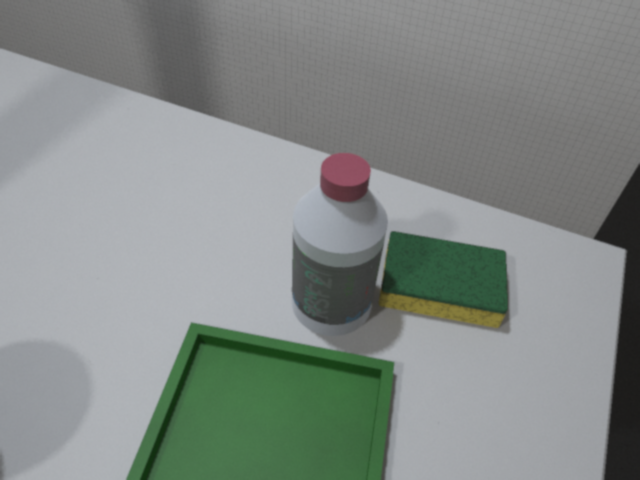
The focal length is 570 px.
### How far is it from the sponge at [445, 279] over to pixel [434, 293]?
1.7 cm

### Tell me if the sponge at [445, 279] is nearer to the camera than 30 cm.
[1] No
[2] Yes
[1] No

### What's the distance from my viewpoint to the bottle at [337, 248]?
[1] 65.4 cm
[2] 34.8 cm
[2] 34.8 cm

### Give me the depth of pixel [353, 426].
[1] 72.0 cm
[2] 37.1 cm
[2] 37.1 cm

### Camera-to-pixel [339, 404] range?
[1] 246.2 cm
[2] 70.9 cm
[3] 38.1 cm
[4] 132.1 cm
[3] 38.1 cm

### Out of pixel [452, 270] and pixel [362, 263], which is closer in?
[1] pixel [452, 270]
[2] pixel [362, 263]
[2] pixel [362, 263]

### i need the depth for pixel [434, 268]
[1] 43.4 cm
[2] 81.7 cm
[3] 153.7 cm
[1] 43.4 cm

